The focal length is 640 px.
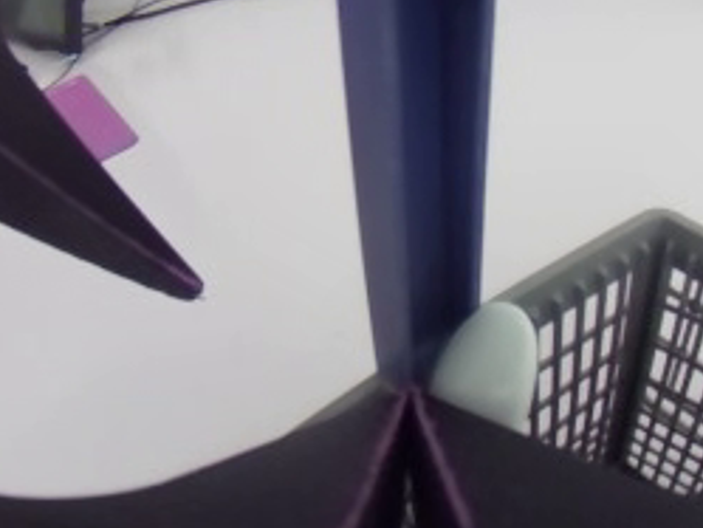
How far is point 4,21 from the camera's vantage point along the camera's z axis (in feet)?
2.87

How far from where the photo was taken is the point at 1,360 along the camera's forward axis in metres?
0.33

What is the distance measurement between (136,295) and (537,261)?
21.8 cm

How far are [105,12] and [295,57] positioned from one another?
19.24 inches

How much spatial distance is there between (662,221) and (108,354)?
0.27 m

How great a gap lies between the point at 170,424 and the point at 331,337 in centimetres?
8.5

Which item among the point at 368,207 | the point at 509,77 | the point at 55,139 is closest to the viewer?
the point at 368,207

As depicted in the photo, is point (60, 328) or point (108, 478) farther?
point (60, 328)

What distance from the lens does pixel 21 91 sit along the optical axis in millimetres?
121

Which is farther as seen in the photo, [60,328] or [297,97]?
[297,97]

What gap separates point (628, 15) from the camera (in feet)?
1.80

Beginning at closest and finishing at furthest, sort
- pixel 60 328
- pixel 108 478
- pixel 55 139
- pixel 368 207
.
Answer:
1. pixel 368 207
2. pixel 55 139
3. pixel 108 478
4. pixel 60 328

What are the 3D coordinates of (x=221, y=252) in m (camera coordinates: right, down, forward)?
(-0.074, -0.006, 0.363)

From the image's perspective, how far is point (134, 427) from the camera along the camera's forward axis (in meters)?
0.28

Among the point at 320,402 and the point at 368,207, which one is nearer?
the point at 368,207

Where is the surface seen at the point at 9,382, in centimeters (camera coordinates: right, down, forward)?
(-18.7, 6.5, 31.0)

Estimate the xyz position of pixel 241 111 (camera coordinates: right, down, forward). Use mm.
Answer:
(-90, -122, 505)

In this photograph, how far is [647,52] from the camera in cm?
48.1

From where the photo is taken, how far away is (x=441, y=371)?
0.10 meters

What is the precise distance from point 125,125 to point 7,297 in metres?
0.21

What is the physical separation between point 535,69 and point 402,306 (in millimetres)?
441

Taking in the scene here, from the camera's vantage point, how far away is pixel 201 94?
547 mm

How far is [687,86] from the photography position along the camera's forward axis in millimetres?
427
